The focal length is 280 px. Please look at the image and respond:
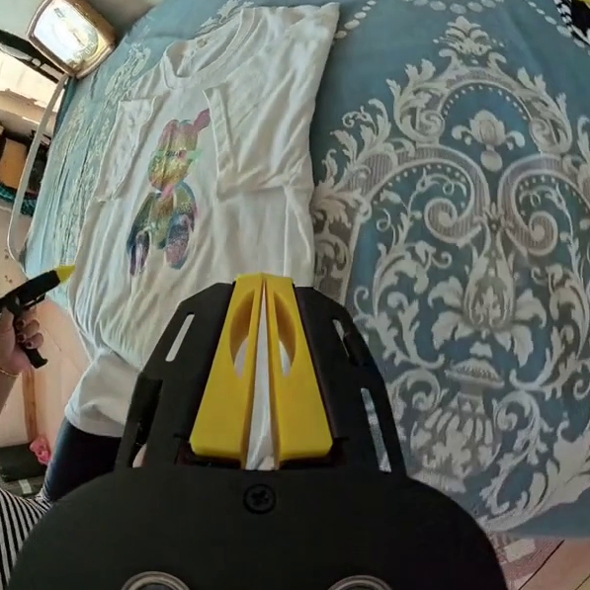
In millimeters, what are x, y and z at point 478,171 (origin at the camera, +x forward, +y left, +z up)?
(208, -170, 108)

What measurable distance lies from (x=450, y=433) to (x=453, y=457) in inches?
0.91

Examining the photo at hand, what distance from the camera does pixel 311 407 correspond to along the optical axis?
7.0cm

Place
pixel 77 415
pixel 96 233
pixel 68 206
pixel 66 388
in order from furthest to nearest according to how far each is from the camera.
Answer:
1. pixel 66 388
2. pixel 68 206
3. pixel 96 233
4. pixel 77 415

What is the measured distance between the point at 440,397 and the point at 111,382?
1.602ft

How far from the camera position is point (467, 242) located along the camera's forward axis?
0.698 feet

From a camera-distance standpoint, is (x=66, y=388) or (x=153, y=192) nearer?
(x=153, y=192)

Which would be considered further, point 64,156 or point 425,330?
point 64,156

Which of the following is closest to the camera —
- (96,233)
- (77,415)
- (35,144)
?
(77,415)

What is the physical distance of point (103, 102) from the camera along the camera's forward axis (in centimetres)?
62.9

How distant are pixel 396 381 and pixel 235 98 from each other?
0.420 meters

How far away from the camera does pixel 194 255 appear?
350 millimetres

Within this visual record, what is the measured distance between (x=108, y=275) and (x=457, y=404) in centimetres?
57.4

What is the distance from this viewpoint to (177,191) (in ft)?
1.258

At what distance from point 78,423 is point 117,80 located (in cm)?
97.1

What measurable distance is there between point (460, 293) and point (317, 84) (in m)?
0.278

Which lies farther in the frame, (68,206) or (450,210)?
(68,206)

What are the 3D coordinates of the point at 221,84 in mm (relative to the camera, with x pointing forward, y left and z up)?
(364, 110, 343)

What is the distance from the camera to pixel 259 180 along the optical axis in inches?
12.20

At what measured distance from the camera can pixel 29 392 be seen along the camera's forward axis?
8.157 feet

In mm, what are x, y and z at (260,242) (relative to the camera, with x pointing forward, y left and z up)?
(307, 39, 59)

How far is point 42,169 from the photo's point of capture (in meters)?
1.734

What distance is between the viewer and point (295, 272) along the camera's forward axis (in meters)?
0.274
